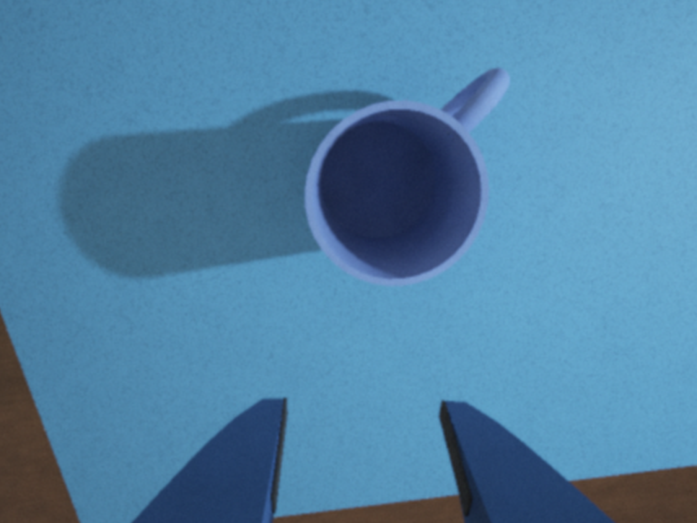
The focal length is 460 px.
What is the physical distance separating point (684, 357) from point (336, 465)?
249 millimetres

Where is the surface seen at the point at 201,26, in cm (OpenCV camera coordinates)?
(-8.3, -13.1, 25.7)

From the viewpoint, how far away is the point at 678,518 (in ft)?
4.886

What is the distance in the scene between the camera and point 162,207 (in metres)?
0.281

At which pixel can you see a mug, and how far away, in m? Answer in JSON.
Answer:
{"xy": [403, 186], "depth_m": 0.277}

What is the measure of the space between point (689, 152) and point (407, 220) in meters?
0.170

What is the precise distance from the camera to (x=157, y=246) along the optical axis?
28.7 centimetres

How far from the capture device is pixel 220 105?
0.877 feet

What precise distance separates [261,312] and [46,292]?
141 millimetres

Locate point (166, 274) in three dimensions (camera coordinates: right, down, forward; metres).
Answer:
(-0.117, 0.009, 0.291)

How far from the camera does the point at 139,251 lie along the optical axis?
287 millimetres

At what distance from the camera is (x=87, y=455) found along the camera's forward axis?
322 millimetres

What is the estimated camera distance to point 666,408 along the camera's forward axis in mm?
322

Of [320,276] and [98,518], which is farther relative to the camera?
[98,518]

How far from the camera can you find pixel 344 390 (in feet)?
1.029

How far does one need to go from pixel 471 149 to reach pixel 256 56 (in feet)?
0.481
